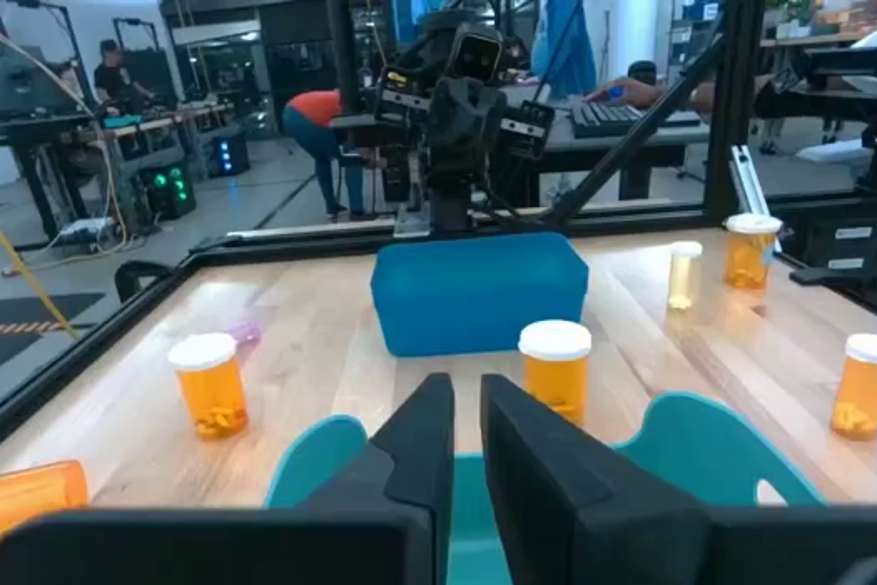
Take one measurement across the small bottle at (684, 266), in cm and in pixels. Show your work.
True span ≈ 6.4 cm
Edges: (683, 309), (686, 242)
Apparent span = √((686 - 683)² + (309 - 242)²) = 67 px
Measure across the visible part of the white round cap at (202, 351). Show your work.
True span ≈ 4.5 cm
Edges: (169, 355), (235, 348)
Apparent span = √((235 - 169)² + (355 - 348)²) = 66 px
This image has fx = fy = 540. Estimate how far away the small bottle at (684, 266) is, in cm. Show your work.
Distance from the camera = focal length × true span / apparent span = 540 × 6.4 / 67 = 51.6 cm
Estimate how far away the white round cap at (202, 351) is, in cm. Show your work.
Distance from the camera = focal length × true span / apparent span = 540 × 4.5 / 66 = 36.8 cm
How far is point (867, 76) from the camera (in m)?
0.730
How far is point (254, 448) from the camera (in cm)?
37.5
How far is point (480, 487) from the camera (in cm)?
27.1
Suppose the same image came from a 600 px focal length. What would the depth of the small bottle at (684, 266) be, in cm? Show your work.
Distance from the camera = focal length × true span / apparent span = 600 × 6.4 / 67 = 57.3 cm
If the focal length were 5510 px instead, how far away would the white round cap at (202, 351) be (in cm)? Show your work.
Distance from the camera = focal length × true span / apparent span = 5510 × 4.5 / 66 = 375.7 cm
